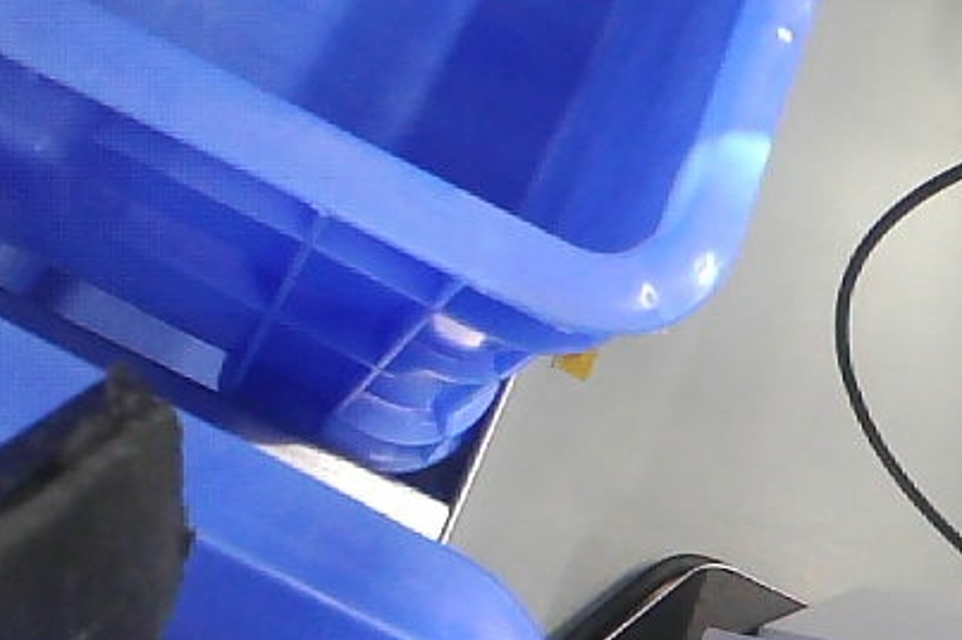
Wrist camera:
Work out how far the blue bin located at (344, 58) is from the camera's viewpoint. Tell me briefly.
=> Roughly 37.9cm.
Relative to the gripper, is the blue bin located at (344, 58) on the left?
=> yes
